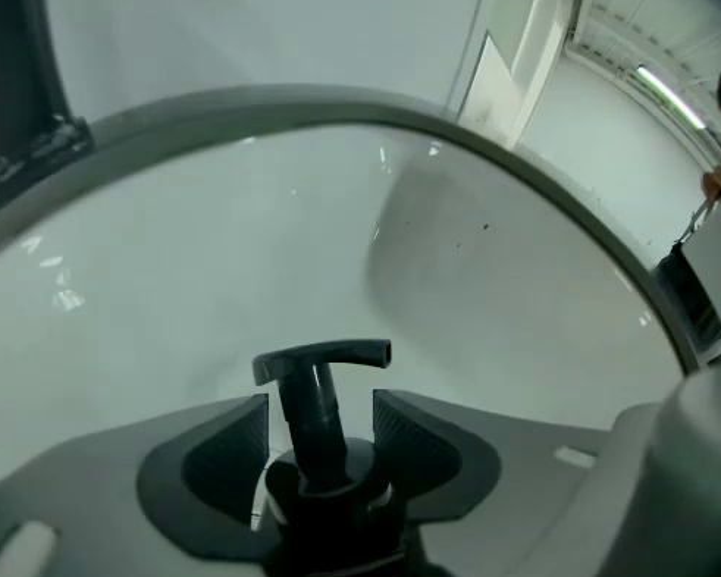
[request] Seen from the camera, which is farther off, the spot at column 337, row 476 or the spot at column 395, row 256? Reply in plain English.
[reply] Given the spot at column 337, row 476 and the spot at column 395, row 256, the farther one from the lens is the spot at column 395, row 256.
[request] Seen from the camera, which is farther off, the spot at column 379, row 292 or the spot at column 420, row 460? Reply in plain English.
[reply] Given the spot at column 379, row 292 and the spot at column 420, row 460, the farther one from the lens is the spot at column 379, row 292.
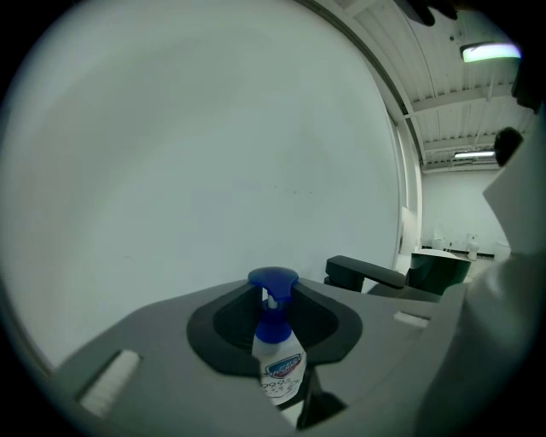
[request] Seen from the camera, which is farther off, the blue pump cap at column 273, row 329 or the spot at column 320, row 199? Reply in plain English.
[reply] Given the blue pump cap at column 273, row 329 and the spot at column 320, row 199, the farther one from the lens is the spot at column 320, row 199.
[request] Seen from the camera, which is farther off, the spot at column 176, row 164 or the spot at column 248, row 119? Reply in plain English.
[reply] Given the spot at column 176, row 164 and the spot at column 248, row 119, the farther one from the lens is the spot at column 248, row 119.
